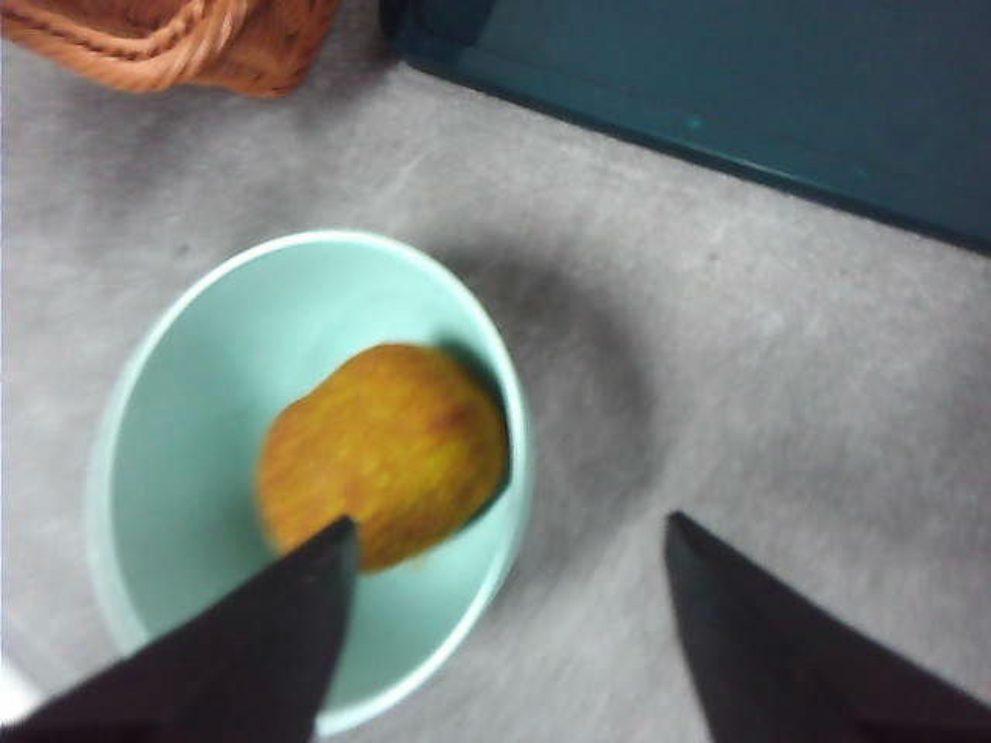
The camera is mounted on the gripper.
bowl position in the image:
(x=172, y=389)
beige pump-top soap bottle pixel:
no beige pump-top soap bottle in this image
